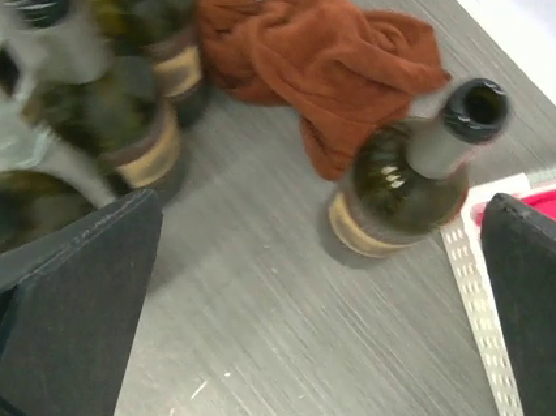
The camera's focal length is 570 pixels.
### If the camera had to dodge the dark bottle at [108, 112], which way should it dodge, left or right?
right

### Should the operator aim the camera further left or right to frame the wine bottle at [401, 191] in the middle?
right

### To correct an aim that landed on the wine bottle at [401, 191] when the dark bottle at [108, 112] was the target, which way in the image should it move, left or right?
left

